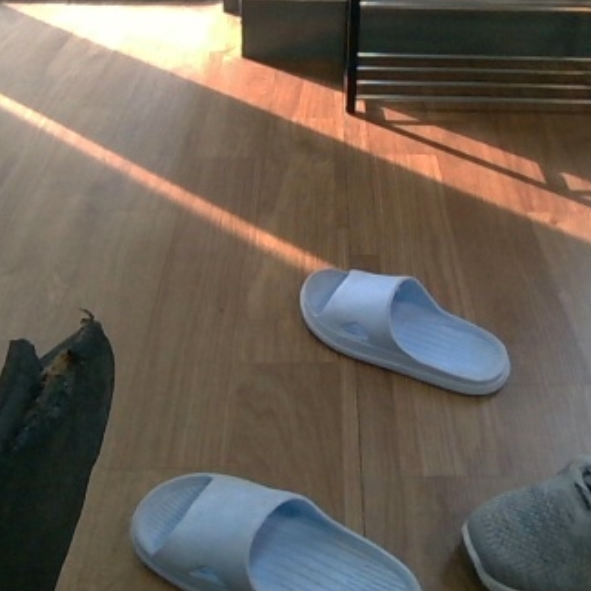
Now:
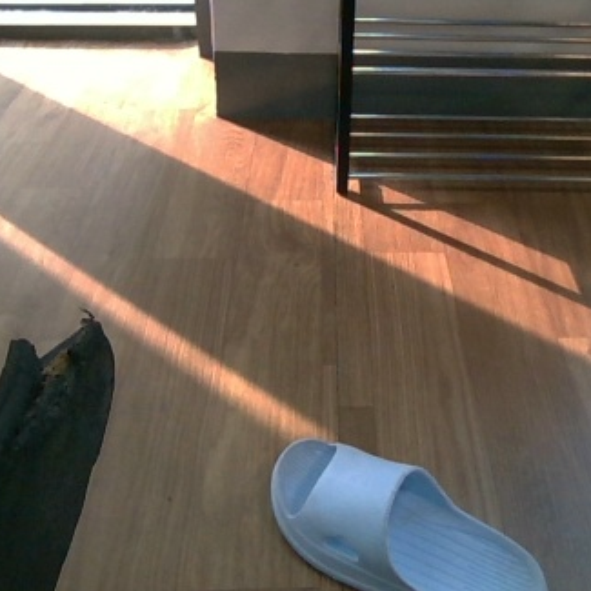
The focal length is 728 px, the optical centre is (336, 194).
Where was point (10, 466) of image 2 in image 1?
on the gripper
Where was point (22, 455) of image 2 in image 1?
on the gripper
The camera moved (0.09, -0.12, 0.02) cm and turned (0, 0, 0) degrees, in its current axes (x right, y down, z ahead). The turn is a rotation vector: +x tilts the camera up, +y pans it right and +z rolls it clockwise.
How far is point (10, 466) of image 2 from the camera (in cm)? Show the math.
In image 1: it moves with the camera, so can't triangulate
Depth by eye ≈ 7.3 cm
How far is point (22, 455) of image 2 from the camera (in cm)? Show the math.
In image 1: it moves with the camera, so can't triangulate
Depth by eye ≈ 7.5 cm
